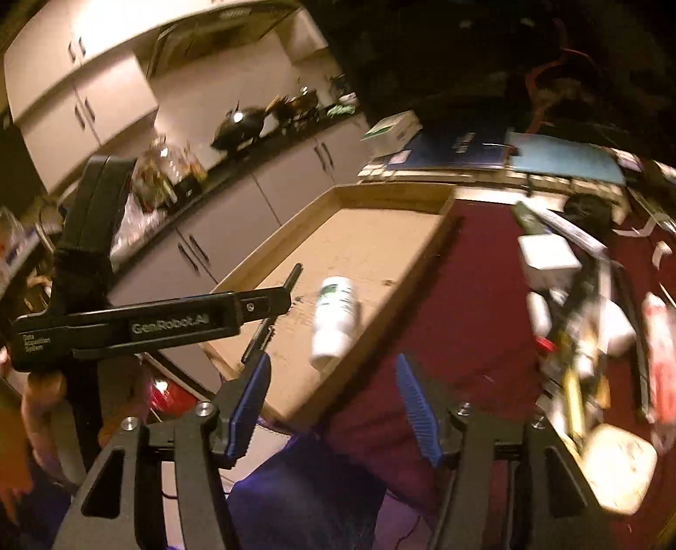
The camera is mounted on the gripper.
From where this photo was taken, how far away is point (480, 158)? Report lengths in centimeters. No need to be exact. It's roughly 31cm from the lens.
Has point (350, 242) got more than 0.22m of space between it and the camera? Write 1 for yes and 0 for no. 1
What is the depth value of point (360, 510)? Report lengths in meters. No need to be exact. Looks like 0.22m.
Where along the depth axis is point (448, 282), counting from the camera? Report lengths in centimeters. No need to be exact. I'd say 23cm.
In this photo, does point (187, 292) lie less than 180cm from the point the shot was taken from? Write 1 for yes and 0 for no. 1
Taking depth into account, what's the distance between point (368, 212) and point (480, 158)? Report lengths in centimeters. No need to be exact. Around 18cm, point to point.
